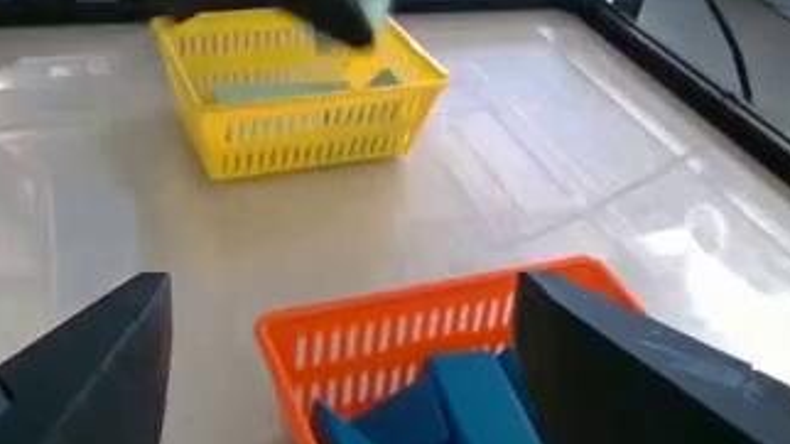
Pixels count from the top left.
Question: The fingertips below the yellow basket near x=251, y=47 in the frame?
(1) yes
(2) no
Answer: 1

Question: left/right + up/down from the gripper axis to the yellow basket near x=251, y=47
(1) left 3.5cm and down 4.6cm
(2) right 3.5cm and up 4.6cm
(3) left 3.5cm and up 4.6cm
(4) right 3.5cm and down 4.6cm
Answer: 1

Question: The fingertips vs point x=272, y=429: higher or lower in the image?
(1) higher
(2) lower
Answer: 1

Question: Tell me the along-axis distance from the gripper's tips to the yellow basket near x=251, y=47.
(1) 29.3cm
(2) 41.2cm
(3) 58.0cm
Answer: 2

